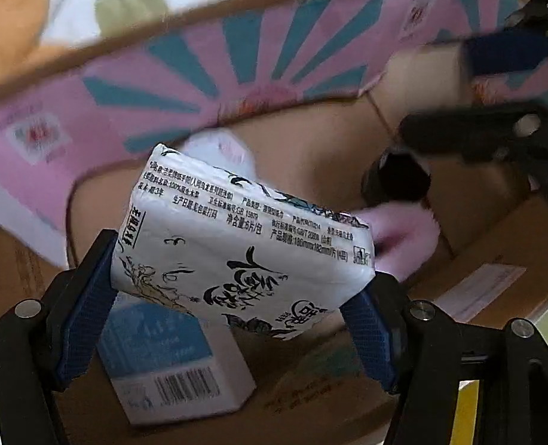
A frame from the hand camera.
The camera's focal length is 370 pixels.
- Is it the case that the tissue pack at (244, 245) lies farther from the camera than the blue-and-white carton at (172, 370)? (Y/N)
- N.
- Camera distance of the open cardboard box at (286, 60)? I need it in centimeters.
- I'd estimate 17.7 cm.
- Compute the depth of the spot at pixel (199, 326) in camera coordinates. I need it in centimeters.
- It's roughly 17.2 cm from the lens.
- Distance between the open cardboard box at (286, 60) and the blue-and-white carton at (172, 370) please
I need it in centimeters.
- About 16.8 cm apart.
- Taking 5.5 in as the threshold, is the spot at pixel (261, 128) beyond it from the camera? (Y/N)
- Y.
